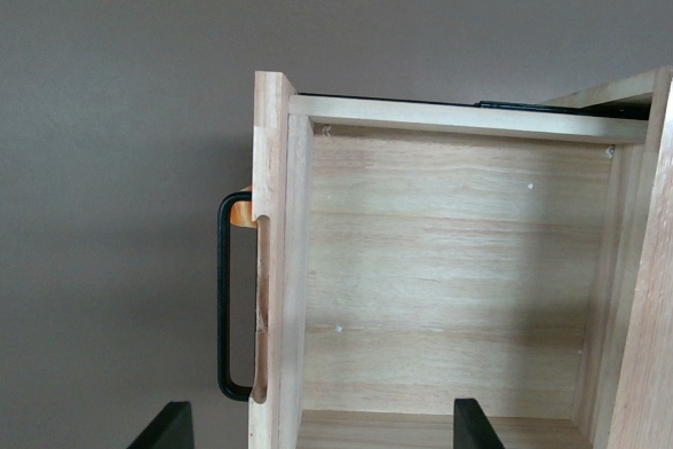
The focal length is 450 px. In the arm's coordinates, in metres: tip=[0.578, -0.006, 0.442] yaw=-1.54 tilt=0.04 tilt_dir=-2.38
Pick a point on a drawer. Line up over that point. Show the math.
Drawer: at (442, 284)
Where the gripper would land: (331, 251)
Offset right in the picture ≈ 0.100 m
Offset up in the picture ≈ -0.032 m
Picture right, in the arm's axes = (cos(yaw), sin(yaw)) = (cos(-1.54), sin(-1.54)) = (0.031, -1.000)
Picture up, in the arm's axes = (-sin(yaw), cos(yaw)) = (1.000, 0.031)
Move = offset right * picture right + offset up * picture up = 0.100 * (0.031, -1.000) + (-0.032) * (1.000, 0.031) = (-0.029, -0.101) m
Goal = tip + move = (0.578, -0.006) + (-0.029, -0.101) = (0.549, -0.107) m
Distance to move = sqrt((-0.029)^2 + (-0.101)^2) = 0.105 m
Already lined up (within 0.02 m)? 0.105 >= 0.02, so no
